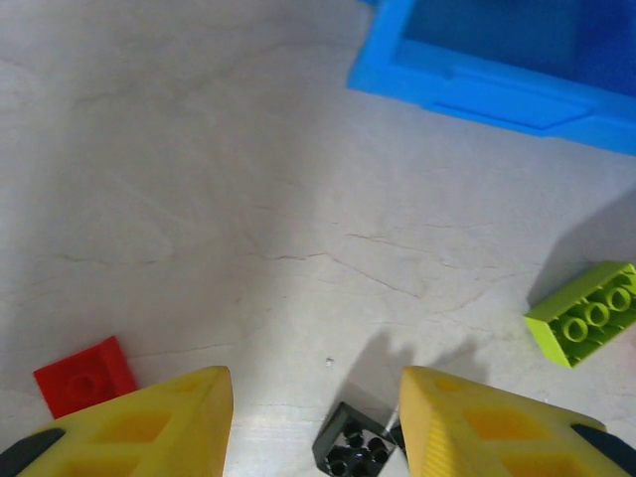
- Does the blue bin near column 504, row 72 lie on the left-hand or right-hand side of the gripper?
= right
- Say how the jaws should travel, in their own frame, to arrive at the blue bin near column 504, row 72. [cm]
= right by 8.6, up by 6.4 and forward by 12.1
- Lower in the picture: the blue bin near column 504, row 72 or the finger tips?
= the finger tips
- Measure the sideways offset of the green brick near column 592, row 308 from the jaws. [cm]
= right by 15.8
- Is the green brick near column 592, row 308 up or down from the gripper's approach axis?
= down
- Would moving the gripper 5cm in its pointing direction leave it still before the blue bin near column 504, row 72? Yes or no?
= yes
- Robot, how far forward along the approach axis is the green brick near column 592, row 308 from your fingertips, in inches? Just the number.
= 4.4
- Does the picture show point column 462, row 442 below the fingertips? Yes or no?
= yes
